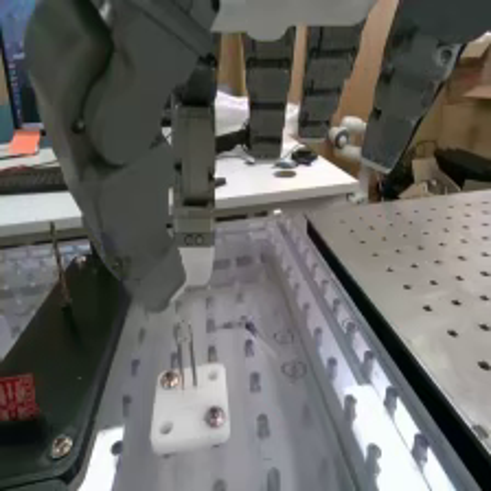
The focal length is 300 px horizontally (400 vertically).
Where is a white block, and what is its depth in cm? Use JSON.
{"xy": [189, 426], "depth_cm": 14.9}
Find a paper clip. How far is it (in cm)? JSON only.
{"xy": [193, 364], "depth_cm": 17.6}
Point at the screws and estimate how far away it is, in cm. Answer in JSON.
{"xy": [215, 417], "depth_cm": 15.1}
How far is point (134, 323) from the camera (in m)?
0.23
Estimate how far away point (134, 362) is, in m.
0.19
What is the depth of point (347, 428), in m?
0.15
